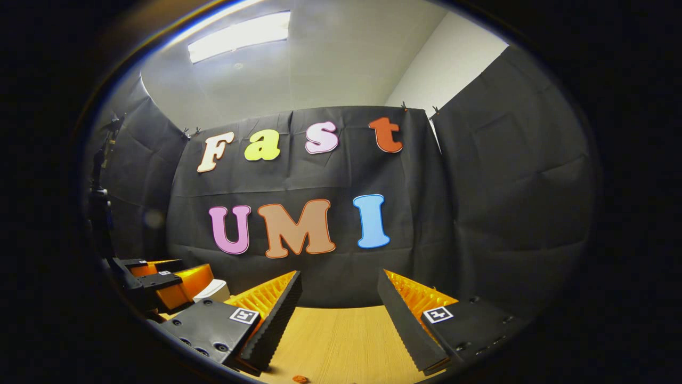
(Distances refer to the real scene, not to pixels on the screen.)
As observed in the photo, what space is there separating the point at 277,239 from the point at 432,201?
0.783 metres

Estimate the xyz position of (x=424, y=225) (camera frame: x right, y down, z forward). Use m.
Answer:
(0.434, 0.089, 0.759)

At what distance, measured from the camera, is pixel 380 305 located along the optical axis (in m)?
0.707

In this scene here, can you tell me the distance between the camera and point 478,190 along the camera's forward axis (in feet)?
2.007

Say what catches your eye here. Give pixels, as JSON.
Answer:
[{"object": "bin", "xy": [213, 290]}, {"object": "desktop", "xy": [341, 341]}]

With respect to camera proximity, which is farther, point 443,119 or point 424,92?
point 424,92

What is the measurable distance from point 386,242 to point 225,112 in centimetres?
260.0

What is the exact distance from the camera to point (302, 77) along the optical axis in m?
1.385

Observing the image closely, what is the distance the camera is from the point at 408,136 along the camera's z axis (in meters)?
0.866

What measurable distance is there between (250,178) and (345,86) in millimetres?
1758

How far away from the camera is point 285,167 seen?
0.867 m

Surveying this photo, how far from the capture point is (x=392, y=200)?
2.608 ft

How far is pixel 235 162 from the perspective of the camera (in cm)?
88.3

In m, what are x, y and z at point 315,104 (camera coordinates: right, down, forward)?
(-0.240, -1.543, 1.927)

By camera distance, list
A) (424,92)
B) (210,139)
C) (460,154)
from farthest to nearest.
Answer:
(424,92)
(210,139)
(460,154)

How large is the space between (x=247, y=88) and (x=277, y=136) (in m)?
1.403

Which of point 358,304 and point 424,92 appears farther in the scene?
point 424,92

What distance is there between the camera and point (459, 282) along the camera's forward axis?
2.196ft
